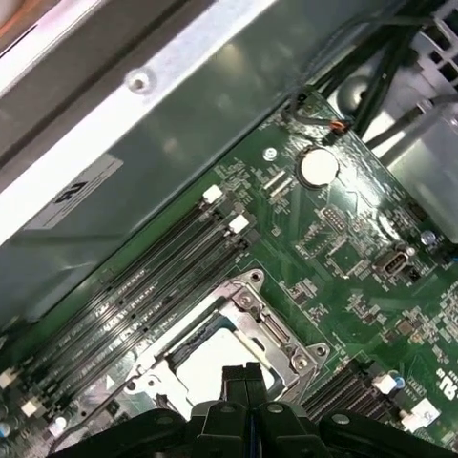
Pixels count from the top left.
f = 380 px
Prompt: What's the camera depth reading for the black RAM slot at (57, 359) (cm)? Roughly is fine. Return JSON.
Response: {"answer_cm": 21}

